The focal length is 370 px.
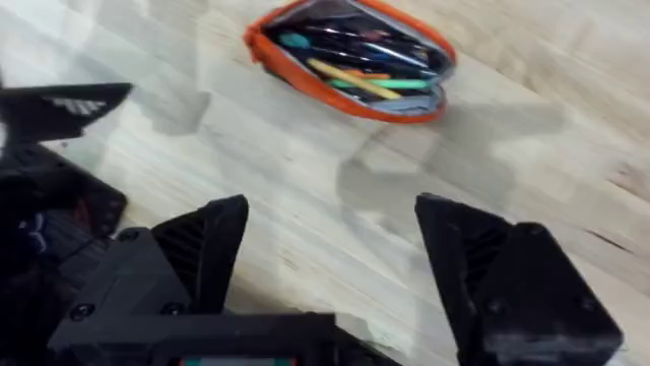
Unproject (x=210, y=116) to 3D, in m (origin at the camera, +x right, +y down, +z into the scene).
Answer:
(-0.156, -0.080, 0.487)

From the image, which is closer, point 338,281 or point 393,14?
point 393,14

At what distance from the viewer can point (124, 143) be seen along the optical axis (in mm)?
514

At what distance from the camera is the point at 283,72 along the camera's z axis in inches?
15.37

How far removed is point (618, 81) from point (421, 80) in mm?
210

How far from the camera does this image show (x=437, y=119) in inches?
17.29

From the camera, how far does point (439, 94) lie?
1.302ft

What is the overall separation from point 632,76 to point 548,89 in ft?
0.270

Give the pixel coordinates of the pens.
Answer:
(355, 79)

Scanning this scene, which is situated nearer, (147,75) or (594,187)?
(594,187)

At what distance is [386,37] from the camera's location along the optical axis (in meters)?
0.397

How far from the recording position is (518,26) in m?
0.408

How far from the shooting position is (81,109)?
327 mm

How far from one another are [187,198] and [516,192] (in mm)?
423

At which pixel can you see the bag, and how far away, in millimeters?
(266, 51), 372 millimeters

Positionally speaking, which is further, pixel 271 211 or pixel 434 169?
pixel 271 211

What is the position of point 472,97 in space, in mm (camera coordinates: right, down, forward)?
(165, -93, 429)

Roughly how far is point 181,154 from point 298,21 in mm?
239

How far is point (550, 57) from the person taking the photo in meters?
0.408
